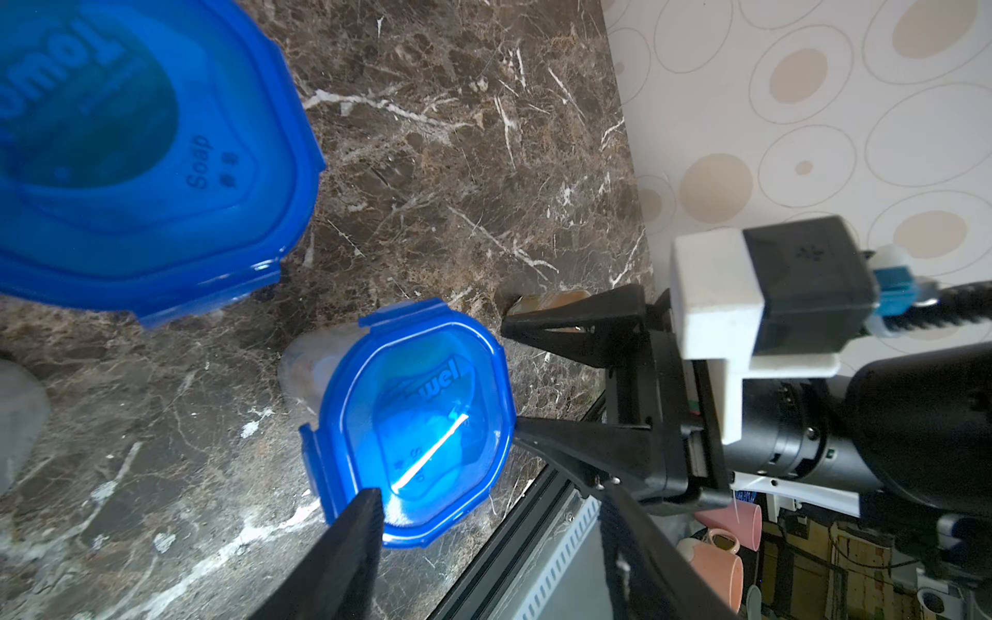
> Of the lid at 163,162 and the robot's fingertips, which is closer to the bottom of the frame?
The robot's fingertips
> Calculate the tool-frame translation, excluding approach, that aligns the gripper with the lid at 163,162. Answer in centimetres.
Left 8.0 centimeters; up 8.0 centimeters
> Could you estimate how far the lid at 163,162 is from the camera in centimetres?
8.5 centimeters
